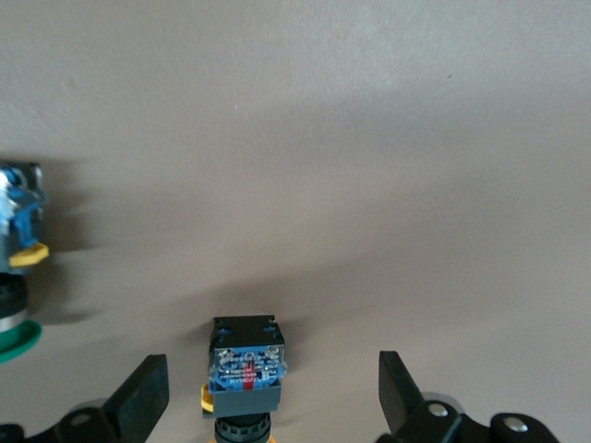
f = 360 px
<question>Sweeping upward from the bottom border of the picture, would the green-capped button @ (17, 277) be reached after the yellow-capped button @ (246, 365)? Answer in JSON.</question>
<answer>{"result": "yes"}</answer>
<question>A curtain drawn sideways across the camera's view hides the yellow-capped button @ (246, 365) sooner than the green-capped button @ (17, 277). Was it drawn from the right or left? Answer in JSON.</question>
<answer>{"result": "right"}</answer>
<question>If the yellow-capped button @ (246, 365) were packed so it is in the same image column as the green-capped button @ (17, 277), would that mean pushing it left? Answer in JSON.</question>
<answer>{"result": "yes"}</answer>
